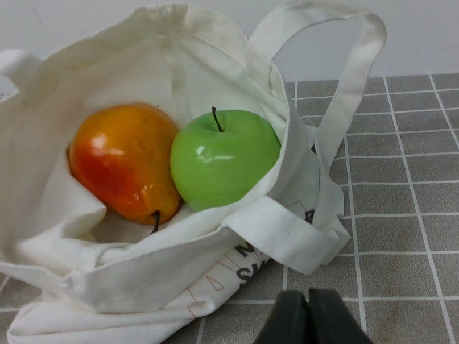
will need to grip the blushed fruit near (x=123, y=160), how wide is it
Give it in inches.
Maybe 3.4 in.
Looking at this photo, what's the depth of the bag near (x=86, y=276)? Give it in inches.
Close to 9.8 in.
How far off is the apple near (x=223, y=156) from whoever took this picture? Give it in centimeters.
32.5 cm.
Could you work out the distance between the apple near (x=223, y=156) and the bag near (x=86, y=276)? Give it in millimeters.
Around 115 mm, point to point.
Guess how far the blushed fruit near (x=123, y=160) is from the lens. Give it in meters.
Approximately 0.344 m.
